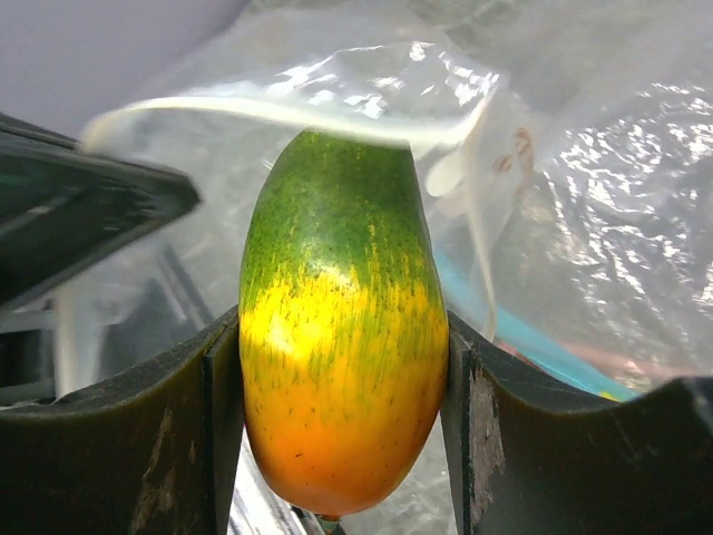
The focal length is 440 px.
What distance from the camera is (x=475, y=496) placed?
0.306 ft

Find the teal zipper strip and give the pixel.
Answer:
(546, 340)

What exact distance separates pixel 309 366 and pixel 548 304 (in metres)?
0.24

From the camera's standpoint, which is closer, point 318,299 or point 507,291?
point 318,299

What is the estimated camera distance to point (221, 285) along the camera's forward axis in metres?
0.44

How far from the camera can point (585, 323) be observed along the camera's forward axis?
0.930 feet

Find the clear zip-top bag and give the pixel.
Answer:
(568, 213)

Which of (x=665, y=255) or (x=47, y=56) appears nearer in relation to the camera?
(x=665, y=255)

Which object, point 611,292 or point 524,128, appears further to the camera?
point 524,128

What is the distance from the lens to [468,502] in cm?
9.8

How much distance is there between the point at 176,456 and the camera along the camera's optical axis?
0.07m

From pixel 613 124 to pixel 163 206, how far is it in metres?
0.29

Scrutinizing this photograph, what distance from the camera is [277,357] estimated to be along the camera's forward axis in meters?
0.10

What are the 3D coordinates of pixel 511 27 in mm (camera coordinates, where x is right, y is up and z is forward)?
(118, 190, 348)

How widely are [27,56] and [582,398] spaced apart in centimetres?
58.5

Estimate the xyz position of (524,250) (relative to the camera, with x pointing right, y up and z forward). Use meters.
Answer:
(0.113, 0.010, 0.310)

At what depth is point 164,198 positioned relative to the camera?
6.25 inches

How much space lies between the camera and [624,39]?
12.05 inches

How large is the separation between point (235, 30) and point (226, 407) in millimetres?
525
